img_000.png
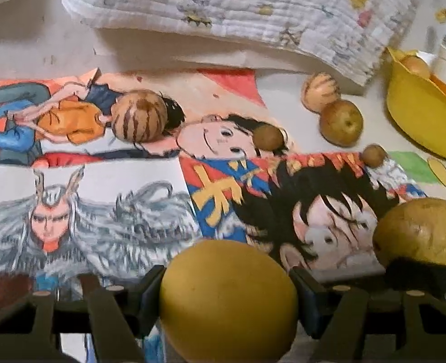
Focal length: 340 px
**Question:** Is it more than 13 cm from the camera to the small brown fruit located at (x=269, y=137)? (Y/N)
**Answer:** Y

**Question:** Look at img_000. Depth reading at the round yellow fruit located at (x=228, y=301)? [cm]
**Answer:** 10.9

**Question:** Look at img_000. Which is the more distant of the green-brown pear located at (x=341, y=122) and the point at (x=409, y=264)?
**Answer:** green-brown pear located at (x=341, y=122)

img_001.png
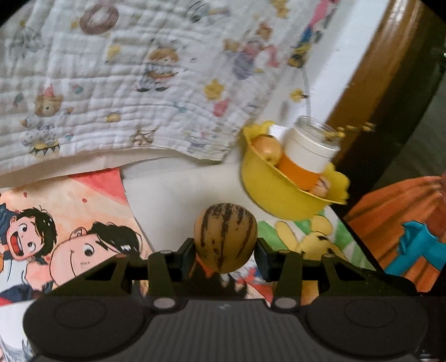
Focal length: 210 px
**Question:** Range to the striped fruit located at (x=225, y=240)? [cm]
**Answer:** 13.4

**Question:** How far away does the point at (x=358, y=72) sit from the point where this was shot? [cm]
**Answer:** 31.3

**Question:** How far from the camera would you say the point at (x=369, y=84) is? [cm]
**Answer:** 30.3

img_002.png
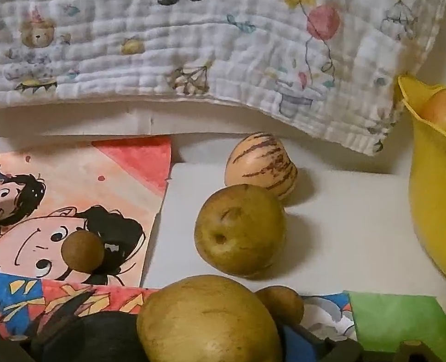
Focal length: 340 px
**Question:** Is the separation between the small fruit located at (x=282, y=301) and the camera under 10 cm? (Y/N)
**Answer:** N

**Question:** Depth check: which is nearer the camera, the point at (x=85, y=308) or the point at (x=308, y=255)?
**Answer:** point at (x=85, y=308)

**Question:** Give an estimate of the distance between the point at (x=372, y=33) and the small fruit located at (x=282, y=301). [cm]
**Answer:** 19.1

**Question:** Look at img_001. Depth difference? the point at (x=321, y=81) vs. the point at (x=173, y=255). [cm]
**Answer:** 27.2

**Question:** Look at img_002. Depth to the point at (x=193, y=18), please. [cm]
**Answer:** 22.8

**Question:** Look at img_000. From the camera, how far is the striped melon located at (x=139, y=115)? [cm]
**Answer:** 28.5

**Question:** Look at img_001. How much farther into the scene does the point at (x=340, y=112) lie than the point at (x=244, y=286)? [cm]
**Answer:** 13.1

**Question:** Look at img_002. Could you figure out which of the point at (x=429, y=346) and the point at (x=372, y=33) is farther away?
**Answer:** point at (x=372, y=33)

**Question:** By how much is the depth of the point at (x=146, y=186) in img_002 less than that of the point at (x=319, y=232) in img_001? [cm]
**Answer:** 8.8

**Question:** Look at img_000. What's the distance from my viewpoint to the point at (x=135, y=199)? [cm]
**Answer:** 25.2

